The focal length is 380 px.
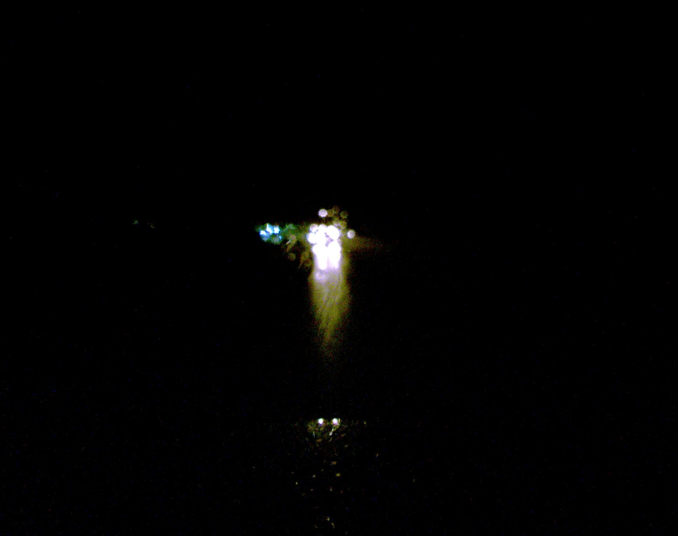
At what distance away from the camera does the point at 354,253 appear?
68.1 ft

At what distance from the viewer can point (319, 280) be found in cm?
1150

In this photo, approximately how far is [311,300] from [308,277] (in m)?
3.76

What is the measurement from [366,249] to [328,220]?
3490 centimetres

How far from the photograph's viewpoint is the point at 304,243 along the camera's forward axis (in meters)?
33.0

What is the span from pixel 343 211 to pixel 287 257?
3530cm

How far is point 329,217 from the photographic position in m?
57.2

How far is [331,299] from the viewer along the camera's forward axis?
8.56 m

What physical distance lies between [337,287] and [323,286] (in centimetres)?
52

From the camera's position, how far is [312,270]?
45.8 ft

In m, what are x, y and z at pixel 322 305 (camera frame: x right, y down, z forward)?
(-0.33, 0.76, 7.99)

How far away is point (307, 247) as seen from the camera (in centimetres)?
2680

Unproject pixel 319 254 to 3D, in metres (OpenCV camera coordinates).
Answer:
(-1.02, -0.71, 20.66)

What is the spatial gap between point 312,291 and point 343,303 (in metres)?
1.74

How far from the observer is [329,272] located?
13.2 metres

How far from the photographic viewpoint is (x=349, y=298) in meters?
8.45

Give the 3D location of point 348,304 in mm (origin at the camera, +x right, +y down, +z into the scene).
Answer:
(205, 752, 8023)

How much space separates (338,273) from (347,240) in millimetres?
20221
